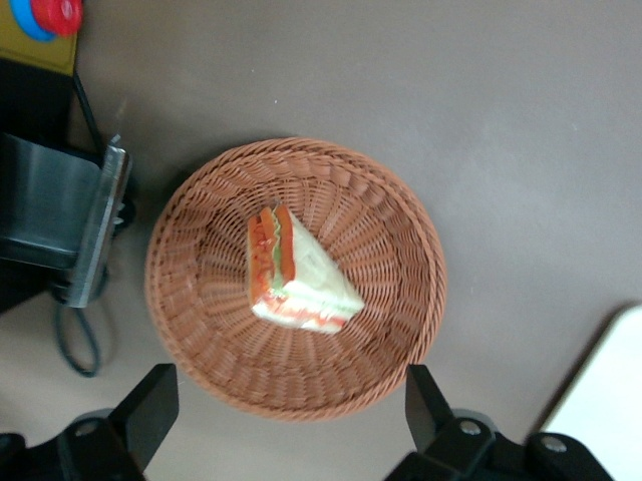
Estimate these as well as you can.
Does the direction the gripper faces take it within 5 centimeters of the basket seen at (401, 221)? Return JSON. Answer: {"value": false}
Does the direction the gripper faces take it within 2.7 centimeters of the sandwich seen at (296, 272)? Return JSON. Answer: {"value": true}
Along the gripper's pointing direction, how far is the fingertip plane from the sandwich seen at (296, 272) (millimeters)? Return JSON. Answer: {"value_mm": 142}
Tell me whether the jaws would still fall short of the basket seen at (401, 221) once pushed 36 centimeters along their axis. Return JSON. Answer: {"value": false}
